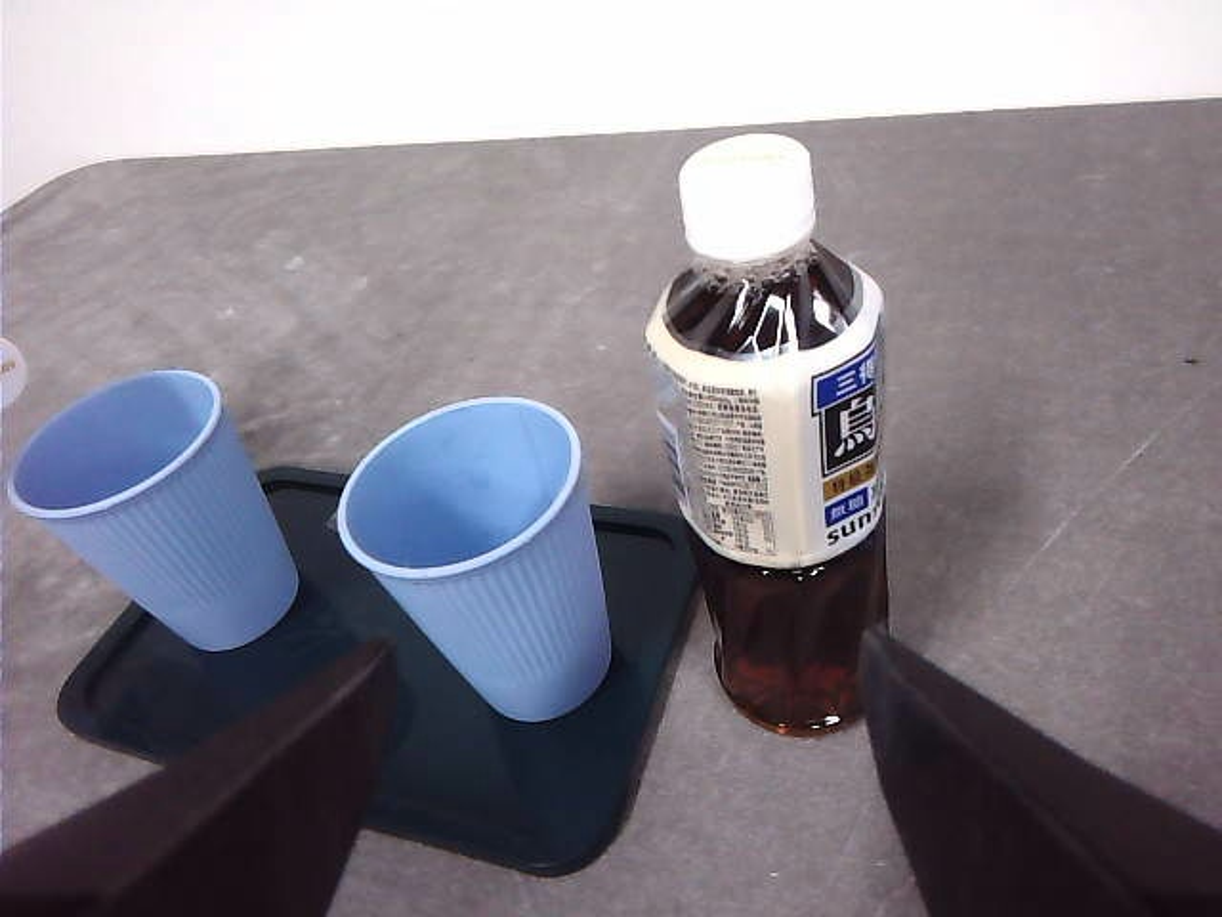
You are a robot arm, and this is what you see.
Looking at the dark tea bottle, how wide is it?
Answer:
56 mm
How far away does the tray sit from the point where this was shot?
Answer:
Looks like 315 mm.
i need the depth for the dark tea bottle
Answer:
Somewhere near 215 mm.
